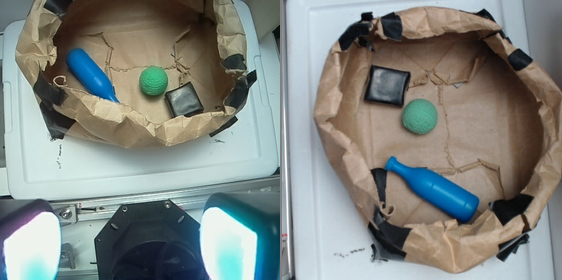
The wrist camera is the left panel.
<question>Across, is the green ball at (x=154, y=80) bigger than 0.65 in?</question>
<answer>yes</answer>
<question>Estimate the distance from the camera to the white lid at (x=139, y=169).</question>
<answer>11.3 in</answer>
